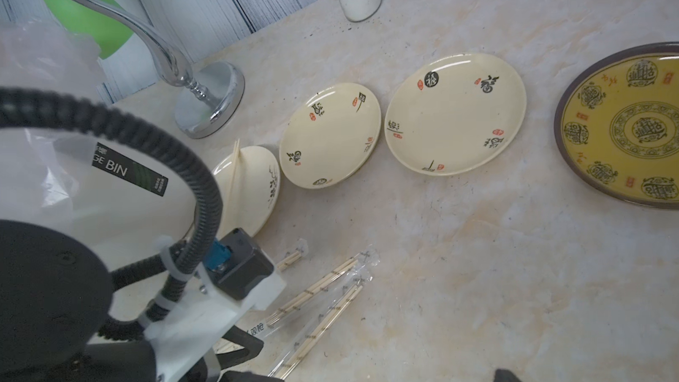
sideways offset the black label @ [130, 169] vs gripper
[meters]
left: 0.304m
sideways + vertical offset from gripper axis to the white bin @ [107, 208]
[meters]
left: 0.316m; down: 0.053m
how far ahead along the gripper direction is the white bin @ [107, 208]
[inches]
9.2in
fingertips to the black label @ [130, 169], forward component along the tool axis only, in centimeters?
26.9cm
